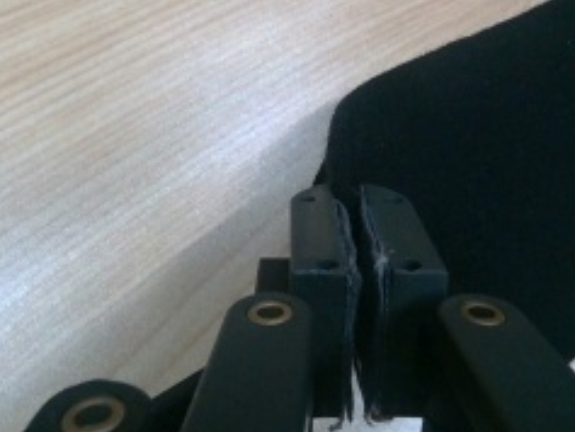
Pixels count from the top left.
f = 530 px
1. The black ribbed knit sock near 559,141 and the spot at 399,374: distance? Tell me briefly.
~10.4 cm
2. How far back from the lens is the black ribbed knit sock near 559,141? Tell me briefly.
Roughly 15.0 cm.
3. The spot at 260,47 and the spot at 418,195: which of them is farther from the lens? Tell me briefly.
Farther: the spot at 260,47
